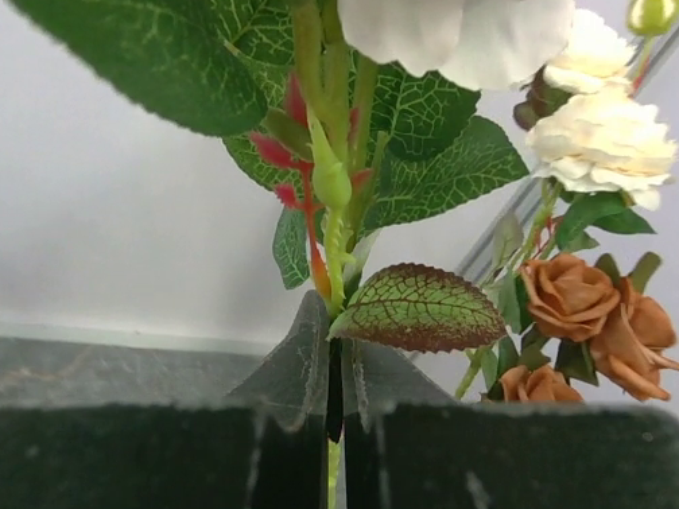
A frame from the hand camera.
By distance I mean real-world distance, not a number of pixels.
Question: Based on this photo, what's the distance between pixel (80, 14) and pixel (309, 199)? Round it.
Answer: Approximately 0.06 meters.

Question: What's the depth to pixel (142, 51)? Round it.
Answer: Approximately 0.06 meters.

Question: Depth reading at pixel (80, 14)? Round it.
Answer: Approximately 0.06 meters.

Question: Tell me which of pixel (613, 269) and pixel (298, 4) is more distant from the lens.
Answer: Pixel (613, 269).

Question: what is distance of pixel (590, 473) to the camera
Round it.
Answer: Approximately 0.03 meters.

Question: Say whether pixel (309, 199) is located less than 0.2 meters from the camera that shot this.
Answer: Yes.

